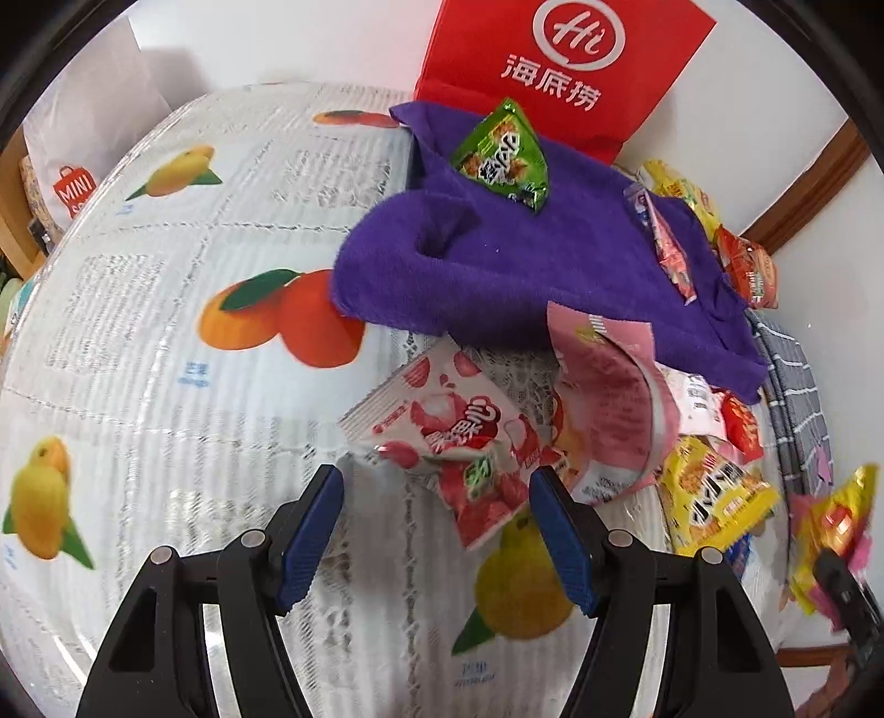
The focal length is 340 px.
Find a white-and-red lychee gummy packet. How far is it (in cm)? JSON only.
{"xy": [440, 422], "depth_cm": 12.9}
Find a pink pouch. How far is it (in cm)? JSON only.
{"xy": [618, 417], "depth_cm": 12.0}
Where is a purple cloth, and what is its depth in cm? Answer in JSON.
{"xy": [431, 243], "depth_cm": 15.0}
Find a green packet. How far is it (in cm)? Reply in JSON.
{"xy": [501, 156], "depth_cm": 19.3}
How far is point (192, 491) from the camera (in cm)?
10.4
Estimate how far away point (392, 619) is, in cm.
10.5
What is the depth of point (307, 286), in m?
0.15
